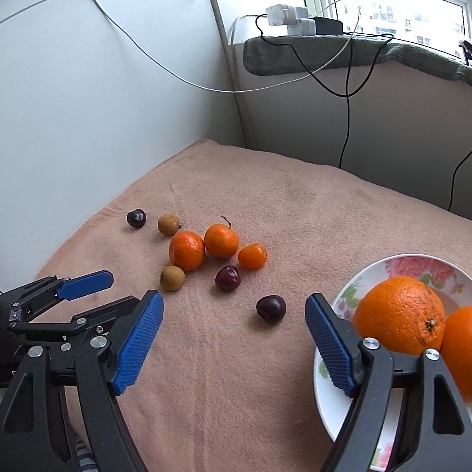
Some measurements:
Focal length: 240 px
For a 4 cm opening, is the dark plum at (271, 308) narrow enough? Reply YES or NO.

YES

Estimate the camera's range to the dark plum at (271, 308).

18.1 cm

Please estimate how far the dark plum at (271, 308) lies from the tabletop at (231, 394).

7.8 cm

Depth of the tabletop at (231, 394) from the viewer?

15.1 cm

